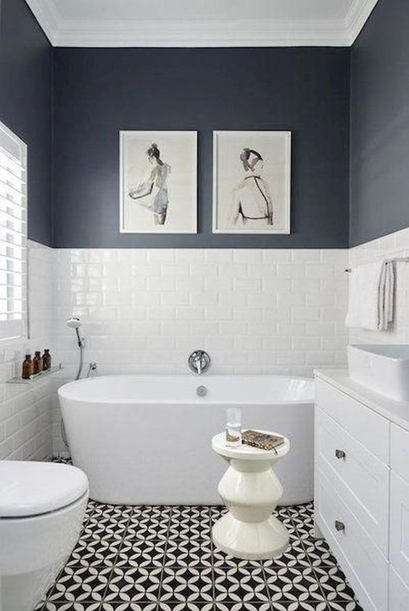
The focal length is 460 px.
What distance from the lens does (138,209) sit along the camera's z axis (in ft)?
11.8

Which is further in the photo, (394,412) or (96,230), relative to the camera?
(96,230)

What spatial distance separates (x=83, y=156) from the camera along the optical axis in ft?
11.9

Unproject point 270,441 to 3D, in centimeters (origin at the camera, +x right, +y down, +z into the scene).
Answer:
(34, 70, 237)

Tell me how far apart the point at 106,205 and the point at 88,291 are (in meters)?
0.69

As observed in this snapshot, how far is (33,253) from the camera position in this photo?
3230 millimetres

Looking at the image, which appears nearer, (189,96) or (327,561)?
(327,561)

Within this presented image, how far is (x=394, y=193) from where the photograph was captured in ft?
9.03

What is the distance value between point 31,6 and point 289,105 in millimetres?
1971

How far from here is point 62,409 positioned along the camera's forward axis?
288cm

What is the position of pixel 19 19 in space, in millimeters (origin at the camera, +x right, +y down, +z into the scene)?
(-1186, -1836, 2936)

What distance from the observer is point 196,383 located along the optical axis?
3.56m

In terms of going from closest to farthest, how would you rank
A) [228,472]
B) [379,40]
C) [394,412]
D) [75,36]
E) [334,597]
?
[394,412] → [334,597] → [228,472] → [379,40] → [75,36]

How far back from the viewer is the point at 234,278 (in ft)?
11.9

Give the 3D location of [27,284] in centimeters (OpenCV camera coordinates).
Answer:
(-120, -14, 309)

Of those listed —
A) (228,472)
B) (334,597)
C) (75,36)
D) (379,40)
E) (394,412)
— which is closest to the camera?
(394,412)

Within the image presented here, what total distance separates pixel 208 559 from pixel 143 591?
1.23 ft

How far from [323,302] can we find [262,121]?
1.51 metres

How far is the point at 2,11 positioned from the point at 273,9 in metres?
1.83

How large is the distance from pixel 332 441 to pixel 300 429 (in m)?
0.61

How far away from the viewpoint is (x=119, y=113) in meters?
3.61

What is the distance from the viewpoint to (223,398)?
357cm

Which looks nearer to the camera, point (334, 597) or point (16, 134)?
point (334, 597)
